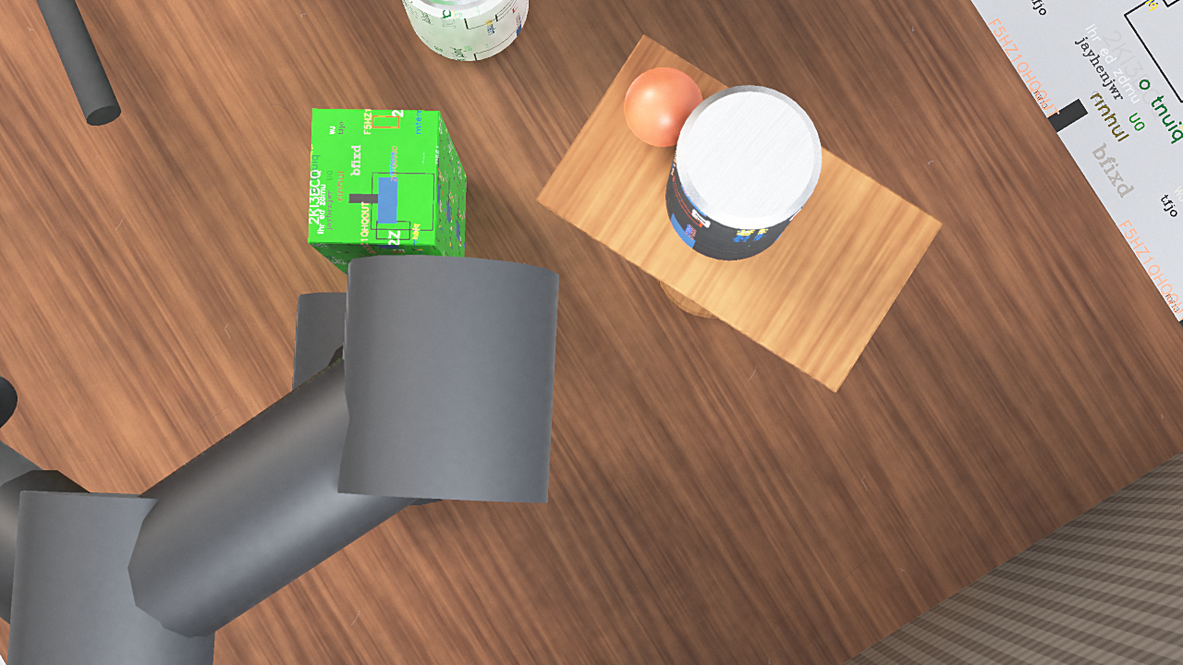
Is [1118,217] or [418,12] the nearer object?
[418,12]

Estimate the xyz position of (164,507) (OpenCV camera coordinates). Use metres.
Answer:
(-0.187, 0.077, 0.756)

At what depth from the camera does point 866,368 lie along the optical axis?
1.098 m

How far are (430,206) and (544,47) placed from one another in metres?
0.247

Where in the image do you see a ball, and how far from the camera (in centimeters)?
(661, 105), 86.1 centimeters

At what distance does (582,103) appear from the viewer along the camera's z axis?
1113mm

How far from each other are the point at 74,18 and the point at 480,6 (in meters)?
0.257

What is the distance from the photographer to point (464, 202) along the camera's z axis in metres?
1.095

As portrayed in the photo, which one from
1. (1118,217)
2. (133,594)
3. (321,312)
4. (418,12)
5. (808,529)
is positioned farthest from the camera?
(1118,217)

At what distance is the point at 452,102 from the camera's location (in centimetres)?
111.3

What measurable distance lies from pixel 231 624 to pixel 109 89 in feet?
1.119

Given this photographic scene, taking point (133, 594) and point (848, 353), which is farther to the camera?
point (848, 353)

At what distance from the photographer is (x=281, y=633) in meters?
1.084

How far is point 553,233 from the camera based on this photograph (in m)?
1.106

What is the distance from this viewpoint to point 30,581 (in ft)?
2.495

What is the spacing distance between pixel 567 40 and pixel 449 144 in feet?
0.571

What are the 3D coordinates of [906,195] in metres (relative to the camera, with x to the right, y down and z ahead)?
(0.203, -0.088, 1.108)

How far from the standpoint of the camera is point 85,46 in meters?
1.050

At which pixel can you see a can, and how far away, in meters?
[741, 172], 0.775 meters
